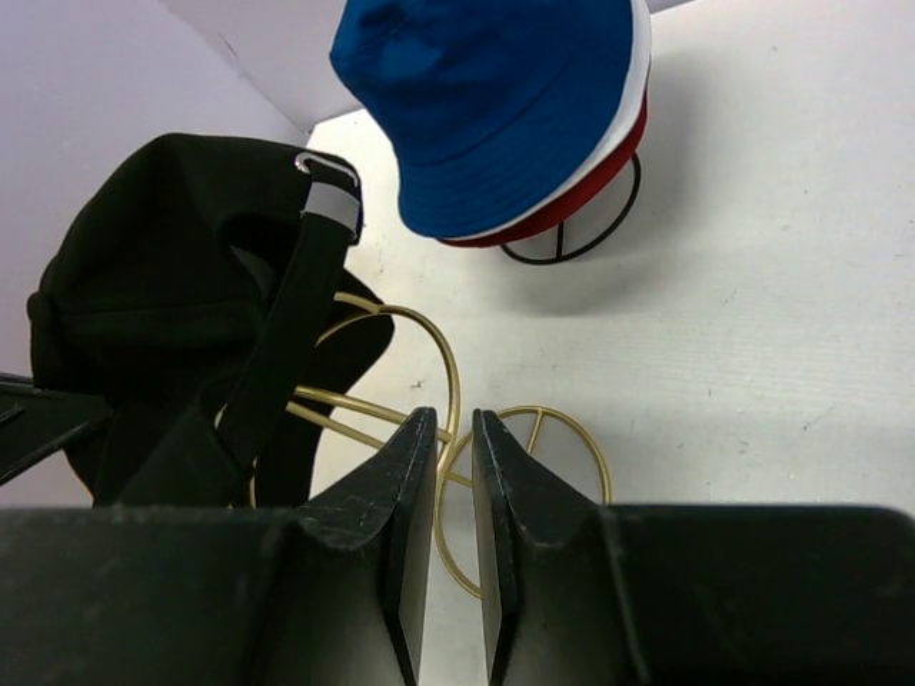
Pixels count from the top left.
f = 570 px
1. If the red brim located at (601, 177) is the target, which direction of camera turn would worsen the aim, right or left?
left
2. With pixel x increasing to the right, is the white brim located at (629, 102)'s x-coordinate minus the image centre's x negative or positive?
positive
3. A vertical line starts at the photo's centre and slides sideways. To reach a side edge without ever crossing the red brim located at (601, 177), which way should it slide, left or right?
left
